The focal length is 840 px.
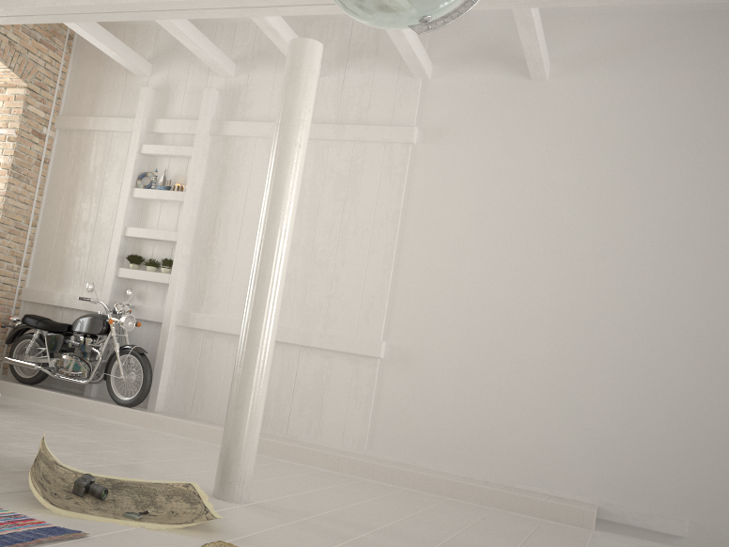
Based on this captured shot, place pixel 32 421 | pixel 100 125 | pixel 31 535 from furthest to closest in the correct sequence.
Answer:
pixel 100 125, pixel 32 421, pixel 31 535

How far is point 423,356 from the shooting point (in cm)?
853

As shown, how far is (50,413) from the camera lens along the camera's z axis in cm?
843

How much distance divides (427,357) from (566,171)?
87.2 inches

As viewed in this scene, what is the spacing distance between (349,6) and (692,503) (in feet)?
21.6

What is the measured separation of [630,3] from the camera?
5574 mm

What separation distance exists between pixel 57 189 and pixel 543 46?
590 cm

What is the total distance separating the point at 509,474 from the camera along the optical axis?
8140 millimetres

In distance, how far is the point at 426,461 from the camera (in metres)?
8.35

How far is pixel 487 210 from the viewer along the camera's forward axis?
859 cm

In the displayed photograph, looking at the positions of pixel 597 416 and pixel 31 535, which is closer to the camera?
pixel 31 535

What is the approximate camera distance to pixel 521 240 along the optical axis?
27.8 feet

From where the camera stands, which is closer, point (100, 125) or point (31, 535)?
point (31, 535)

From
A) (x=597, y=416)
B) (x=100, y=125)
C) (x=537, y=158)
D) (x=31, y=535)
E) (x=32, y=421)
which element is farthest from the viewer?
(x=100, y=125)

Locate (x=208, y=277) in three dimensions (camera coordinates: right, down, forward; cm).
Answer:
(-175, 5, 930)

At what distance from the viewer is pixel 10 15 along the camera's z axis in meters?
6.84

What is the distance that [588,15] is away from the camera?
8.64 meters

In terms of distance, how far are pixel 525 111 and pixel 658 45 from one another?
1283mm

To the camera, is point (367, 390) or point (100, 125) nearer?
point (367, 390)

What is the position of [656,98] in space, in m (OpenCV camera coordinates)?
(2.66, -1.63, 8.34)

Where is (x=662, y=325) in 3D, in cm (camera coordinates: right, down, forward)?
(260, 46, 801)

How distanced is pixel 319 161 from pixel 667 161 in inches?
131

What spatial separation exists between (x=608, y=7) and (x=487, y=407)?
3.98 metres
